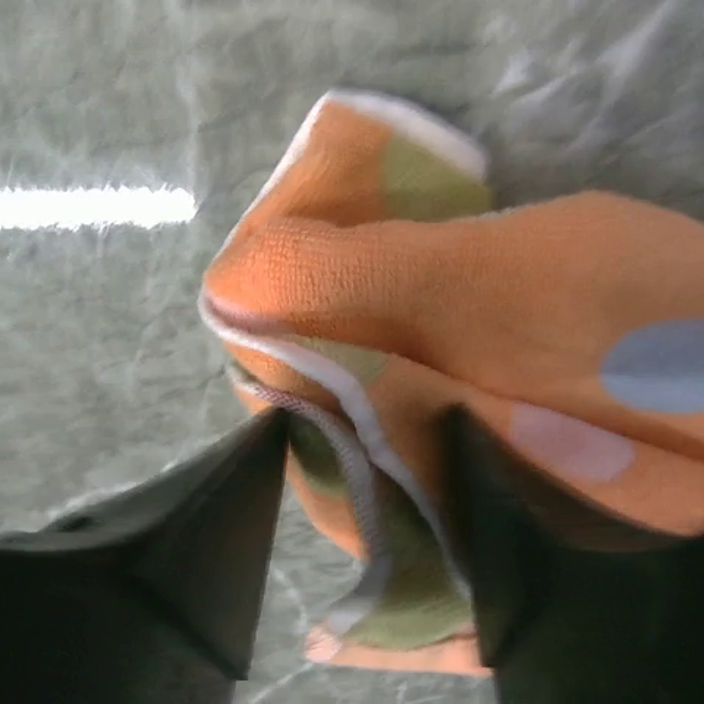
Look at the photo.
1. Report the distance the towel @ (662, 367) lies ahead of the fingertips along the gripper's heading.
0.7 cm.
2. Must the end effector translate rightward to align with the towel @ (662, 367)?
yes
